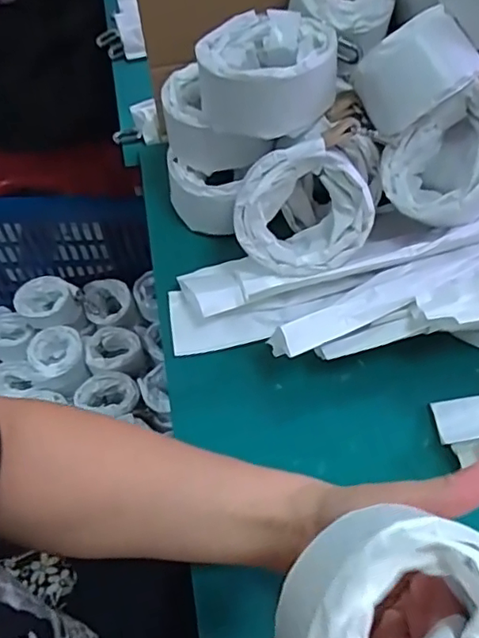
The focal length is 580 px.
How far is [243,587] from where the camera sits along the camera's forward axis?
0.372 m

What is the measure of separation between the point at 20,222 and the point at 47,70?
10.64 inches

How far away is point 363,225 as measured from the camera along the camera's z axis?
1.410ft

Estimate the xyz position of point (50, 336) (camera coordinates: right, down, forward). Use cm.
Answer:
(-34.5, 3.3, 108.4)

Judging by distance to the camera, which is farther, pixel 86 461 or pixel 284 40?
pixel 284 40

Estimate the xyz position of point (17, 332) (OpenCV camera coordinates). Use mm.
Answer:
(-432, 27, 1159)

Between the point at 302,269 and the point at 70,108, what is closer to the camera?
the point at 302,269

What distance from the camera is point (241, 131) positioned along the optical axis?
16.96 inches

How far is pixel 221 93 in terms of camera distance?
0.414 m

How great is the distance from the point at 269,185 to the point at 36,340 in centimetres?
78.5

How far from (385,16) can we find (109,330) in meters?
0.766

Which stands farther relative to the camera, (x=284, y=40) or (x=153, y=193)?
(x=153, y=193)

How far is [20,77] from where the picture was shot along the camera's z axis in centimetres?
84.5

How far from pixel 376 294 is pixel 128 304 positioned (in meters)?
0.734

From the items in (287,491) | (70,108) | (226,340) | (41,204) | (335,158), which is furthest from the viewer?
(41,204)

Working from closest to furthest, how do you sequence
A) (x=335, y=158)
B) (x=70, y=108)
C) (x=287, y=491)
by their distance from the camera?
(x=287, y=491)
(x=335, y=158)
(x=70, y=108)

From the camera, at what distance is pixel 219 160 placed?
47.4 centimetres

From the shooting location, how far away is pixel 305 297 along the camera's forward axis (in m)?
0.462

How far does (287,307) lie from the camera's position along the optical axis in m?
0.462

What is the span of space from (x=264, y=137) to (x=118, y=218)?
0.592 m

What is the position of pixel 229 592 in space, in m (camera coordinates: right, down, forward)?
(-0.006, 0.179, 0.373)

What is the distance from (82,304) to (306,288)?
0.720 meters

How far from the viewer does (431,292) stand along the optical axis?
41.8cm
